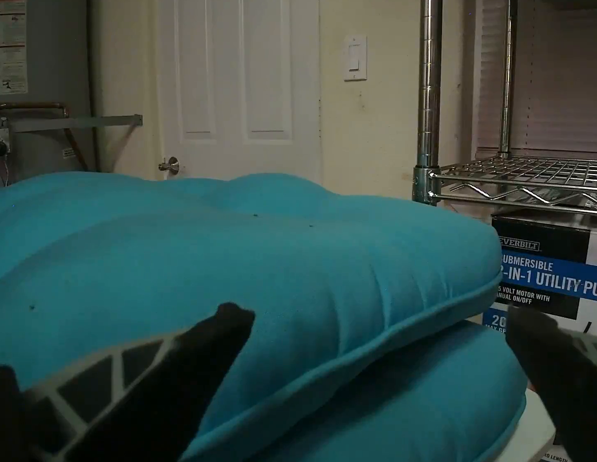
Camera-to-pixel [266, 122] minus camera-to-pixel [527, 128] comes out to 42.9 centimeters.
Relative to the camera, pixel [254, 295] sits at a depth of 16.4 centimeters.
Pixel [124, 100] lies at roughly 172.1 centimeters from the camera.
